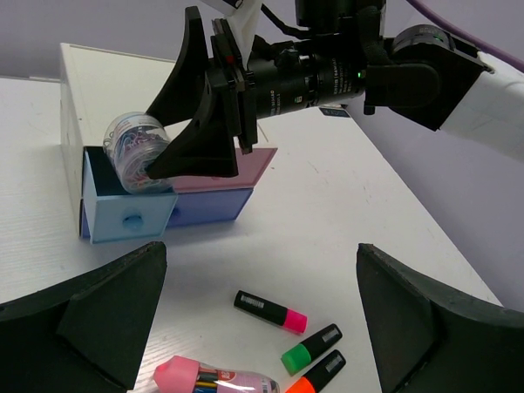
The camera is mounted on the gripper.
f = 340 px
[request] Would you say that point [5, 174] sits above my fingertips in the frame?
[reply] yes
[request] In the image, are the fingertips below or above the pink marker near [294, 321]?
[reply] above
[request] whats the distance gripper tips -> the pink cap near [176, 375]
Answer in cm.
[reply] 26.3
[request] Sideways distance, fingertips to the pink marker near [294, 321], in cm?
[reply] 3.6 to the right
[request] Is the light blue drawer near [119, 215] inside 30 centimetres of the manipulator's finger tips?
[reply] yes
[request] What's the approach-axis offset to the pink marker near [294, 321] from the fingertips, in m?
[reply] 0.100
